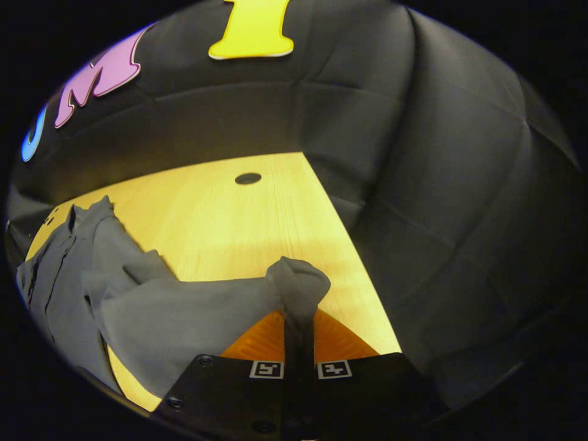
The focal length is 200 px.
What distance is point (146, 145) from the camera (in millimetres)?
358

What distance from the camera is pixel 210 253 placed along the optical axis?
0.233 meters

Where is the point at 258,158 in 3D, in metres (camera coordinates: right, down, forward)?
(-0.089, -0.177, 0.471)

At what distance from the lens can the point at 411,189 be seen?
14.43 inches

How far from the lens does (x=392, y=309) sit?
1.574 ft

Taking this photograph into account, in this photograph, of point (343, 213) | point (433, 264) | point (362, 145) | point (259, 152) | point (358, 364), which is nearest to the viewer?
point (358, 364)

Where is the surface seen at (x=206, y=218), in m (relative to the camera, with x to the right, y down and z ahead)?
(-0.139, -0.005, 0.292)

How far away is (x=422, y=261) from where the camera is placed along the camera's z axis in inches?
14.99

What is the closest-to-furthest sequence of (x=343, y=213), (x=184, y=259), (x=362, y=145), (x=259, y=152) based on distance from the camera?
(x=184, y=259) < (x=362, y=145) < (x=259, y=152) < (x=343, y=213)

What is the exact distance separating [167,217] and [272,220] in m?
0.194

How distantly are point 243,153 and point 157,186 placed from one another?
0.238 meters

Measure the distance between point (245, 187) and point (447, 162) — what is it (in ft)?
1.308

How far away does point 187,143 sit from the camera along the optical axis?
0.397 m

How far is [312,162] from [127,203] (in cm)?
48.8

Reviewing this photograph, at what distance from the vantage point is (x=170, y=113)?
0.311m

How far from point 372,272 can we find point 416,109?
0.495 m

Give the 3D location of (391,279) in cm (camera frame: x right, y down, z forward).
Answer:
(26.6, 18.2, 47.0)

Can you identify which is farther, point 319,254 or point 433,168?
point 433,168

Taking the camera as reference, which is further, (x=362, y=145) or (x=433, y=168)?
(x=362, y=145)

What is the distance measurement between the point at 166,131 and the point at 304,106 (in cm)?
33.2

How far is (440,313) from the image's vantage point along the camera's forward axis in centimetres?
34.1

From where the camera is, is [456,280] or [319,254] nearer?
[319,254]

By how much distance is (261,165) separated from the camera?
44.1 cm
